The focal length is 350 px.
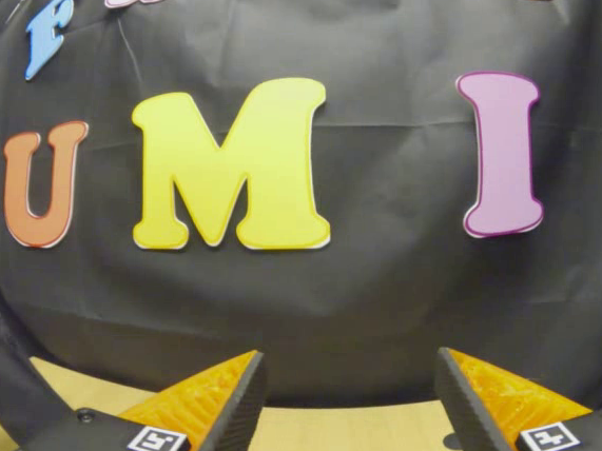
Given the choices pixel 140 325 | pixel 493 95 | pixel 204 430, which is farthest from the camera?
pixel 140 325

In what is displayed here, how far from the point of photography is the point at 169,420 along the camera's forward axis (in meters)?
0.079

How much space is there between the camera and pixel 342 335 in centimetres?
58.9

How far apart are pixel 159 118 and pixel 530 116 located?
0.742m

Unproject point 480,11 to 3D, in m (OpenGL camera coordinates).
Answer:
(0.374, 0.543, -0.528)

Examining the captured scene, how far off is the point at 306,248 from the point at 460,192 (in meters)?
0.293

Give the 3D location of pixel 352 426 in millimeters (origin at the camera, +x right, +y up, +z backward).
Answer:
(81, -426, -525)

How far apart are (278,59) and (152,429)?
680 mm

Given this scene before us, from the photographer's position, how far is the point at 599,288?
1.714ft

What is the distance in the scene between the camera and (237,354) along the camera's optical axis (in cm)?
60.3

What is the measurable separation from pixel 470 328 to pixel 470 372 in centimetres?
57.3

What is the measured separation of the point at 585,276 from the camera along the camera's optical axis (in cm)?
52.8

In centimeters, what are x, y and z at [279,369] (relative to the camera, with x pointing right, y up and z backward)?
(-4.9, -31.7, -60.8)

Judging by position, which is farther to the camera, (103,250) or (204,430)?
(103,250)

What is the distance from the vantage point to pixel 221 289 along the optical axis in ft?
1.957

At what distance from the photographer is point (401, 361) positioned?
0.601 meters

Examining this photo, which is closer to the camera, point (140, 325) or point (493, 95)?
point (493, 95)

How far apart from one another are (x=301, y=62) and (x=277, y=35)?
0.101 meters

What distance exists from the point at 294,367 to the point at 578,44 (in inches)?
40.18

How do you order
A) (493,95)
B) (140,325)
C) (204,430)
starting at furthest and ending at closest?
(140,325) > (493,95) > (204,430)

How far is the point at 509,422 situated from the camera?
67mm

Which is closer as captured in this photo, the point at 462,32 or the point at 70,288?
the point at 462,32

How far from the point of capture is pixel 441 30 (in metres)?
0.551
